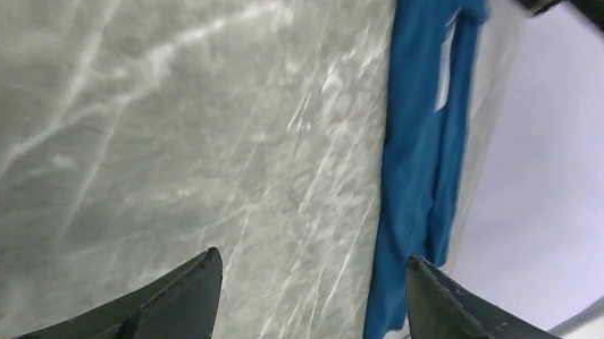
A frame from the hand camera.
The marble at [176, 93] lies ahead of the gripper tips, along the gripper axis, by 0.080 m.
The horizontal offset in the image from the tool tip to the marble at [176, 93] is 0.062 m left.
